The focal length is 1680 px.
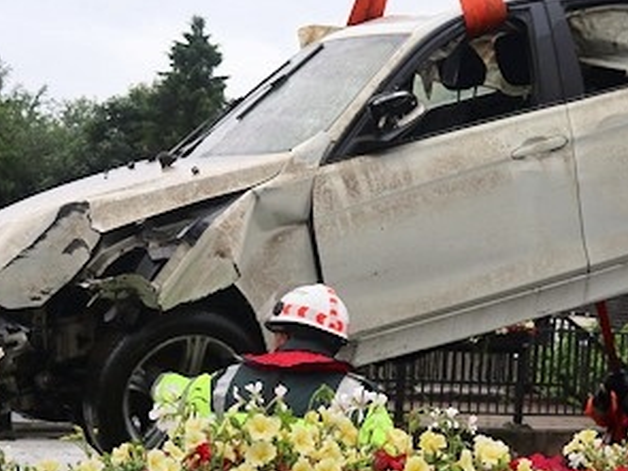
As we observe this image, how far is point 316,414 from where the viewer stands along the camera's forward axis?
14.4 feet

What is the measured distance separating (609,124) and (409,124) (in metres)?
0.95

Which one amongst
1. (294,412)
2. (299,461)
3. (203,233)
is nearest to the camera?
(299,461)

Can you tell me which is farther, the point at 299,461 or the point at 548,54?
the point at 548,54

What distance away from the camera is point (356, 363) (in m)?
6.89

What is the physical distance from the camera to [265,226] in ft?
21.8

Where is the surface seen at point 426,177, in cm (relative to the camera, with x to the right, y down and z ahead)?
(46, -23, 684)

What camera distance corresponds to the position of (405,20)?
7563 mm

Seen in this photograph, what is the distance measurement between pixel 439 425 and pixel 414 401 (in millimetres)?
11907

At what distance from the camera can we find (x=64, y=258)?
6.39 m

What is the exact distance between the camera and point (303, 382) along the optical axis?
201 inches

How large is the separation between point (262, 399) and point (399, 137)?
2050mm

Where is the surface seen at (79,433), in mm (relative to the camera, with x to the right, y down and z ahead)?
(-885, 748, 6333)

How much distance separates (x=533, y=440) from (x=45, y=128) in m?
50.7

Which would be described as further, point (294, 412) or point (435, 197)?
point (435, 197)

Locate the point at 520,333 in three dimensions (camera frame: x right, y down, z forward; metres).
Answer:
(1.94, 0.92, 15.85)

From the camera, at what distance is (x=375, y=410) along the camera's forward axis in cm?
468

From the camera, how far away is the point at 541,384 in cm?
1683

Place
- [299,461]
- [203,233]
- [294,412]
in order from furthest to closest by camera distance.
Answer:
[203,233] > [294,412] > [299,461]

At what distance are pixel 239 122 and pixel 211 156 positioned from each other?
0.30 m

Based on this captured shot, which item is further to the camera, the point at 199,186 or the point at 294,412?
the point at 199,186

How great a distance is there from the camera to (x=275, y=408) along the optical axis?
14.7 feet

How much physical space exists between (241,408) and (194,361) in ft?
6.23
